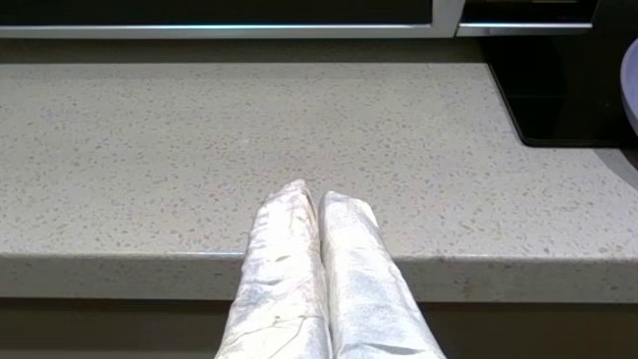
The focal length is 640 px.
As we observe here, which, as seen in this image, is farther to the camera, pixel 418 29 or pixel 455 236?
pixel 418 29

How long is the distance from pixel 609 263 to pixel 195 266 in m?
0.23

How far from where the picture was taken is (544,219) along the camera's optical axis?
39.3cm

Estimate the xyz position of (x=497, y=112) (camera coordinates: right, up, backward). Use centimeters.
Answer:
(12.5, 4.6, -47.8)

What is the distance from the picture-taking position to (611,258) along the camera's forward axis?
371 mm

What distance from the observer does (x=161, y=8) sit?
48.5cm

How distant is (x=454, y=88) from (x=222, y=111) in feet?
0.57

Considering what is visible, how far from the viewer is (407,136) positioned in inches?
17.80

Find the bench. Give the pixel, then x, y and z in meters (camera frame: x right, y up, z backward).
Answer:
(95, 167), at (-0.148, 0.008, -0.417)

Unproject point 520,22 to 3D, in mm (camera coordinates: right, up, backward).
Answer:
(146, 114, -500)

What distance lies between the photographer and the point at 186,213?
385 mm

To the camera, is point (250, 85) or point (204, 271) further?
point (250, 85)

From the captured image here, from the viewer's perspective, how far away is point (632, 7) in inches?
23.73

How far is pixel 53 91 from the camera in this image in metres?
0.48

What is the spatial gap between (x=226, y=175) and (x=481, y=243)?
0.16 meters

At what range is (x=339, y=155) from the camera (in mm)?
434

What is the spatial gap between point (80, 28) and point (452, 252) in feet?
1.07

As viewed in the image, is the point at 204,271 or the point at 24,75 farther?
the point at 24,75
